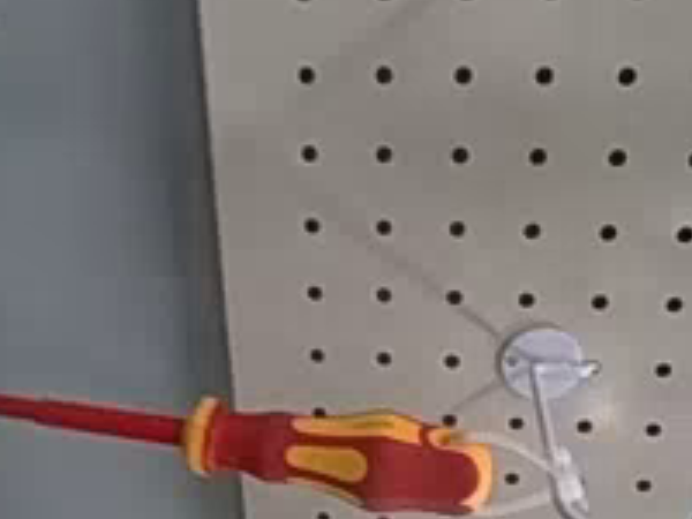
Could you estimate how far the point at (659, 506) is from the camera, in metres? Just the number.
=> 0.325
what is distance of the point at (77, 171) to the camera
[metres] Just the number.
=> 0.340
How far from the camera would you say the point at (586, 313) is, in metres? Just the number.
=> 0.299
